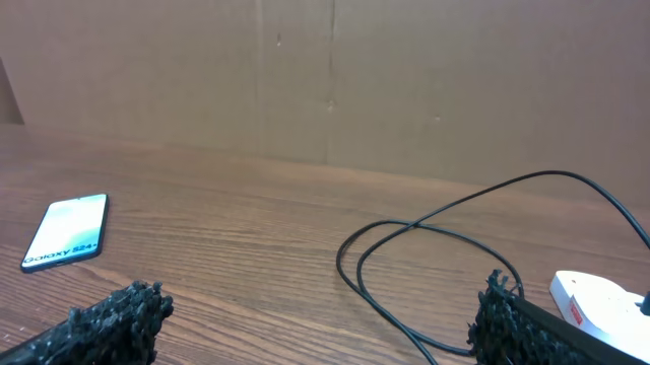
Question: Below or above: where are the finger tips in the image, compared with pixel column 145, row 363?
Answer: above

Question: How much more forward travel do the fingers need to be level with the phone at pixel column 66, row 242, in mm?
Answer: 258 mm

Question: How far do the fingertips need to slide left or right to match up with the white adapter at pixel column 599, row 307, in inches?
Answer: right 10 in

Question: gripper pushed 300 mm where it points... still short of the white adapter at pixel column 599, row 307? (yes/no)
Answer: no

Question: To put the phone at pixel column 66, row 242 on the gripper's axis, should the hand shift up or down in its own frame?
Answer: down

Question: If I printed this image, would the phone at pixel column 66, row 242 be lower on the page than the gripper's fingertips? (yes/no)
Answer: no

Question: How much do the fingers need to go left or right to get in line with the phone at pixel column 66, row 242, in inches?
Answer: left 12 in

